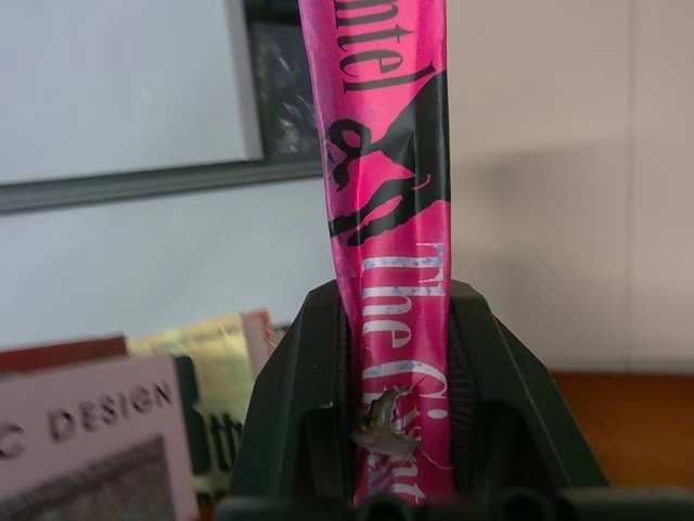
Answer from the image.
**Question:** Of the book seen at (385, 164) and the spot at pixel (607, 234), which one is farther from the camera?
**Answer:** spot at pixel (607, 234)

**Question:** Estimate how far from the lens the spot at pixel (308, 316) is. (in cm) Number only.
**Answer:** 7.7

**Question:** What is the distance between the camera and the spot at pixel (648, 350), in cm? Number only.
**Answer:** 26.2

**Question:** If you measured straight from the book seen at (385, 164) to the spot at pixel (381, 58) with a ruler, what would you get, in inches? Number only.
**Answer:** 0.7

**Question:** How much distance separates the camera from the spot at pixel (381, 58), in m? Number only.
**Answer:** 0.073

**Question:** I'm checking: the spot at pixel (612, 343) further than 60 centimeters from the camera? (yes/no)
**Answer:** No

